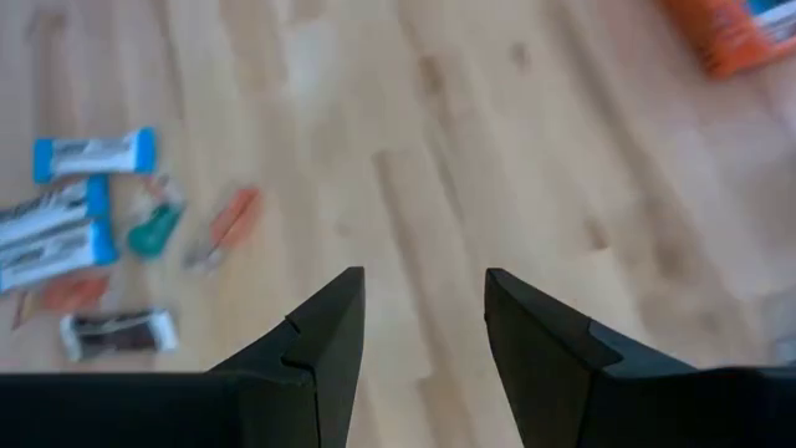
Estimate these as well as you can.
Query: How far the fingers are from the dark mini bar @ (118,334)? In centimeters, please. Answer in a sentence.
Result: The straight-line distance between the gripper tips and the dark mini bar @ (118,334) is 25.3 centimetres.
